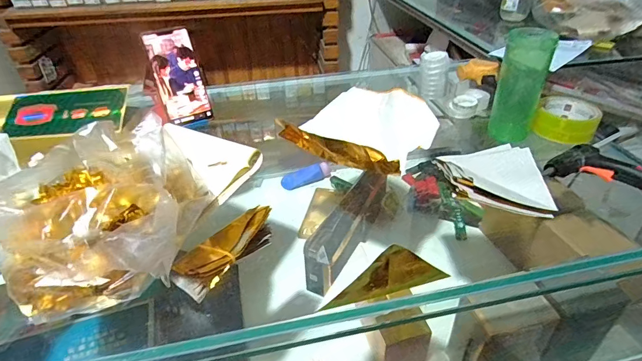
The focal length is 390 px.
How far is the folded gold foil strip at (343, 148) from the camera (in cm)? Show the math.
Edge pixels: (278, 132), (400, 170)
Actual span across the line of sight ≈ 17.8 cm
Apparent span = sqrt((400 - 278)^2 + (170 - 132)^2) = 128 px
Distance from the camera = focal length * actual span / apparent span = 390 * 17.8 / 128 = 54.2 cm
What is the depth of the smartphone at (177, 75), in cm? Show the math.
Edge pixels: (160, 30), (188, 123)
Actual span across the line of sight ≈ 15.8 cm
Apparent span = sqrt((188 - 160)^2 + (123 - 30)^2) = 97 px
Distance from the camera = focal length * actual span / apparent span = 390 * 15.8 / 97 = 63.5 cm
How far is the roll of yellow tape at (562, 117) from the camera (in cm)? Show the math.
Edge pixels: (532, 120), (601, 120)
Actual span across the line of sight ≈ 10.8 cm
Apparent span = 601 - 532 = 69 px
Distance from the camera = focal length * actual span / apparent span = 390 * 10.8 / 69 = 61.0 cm
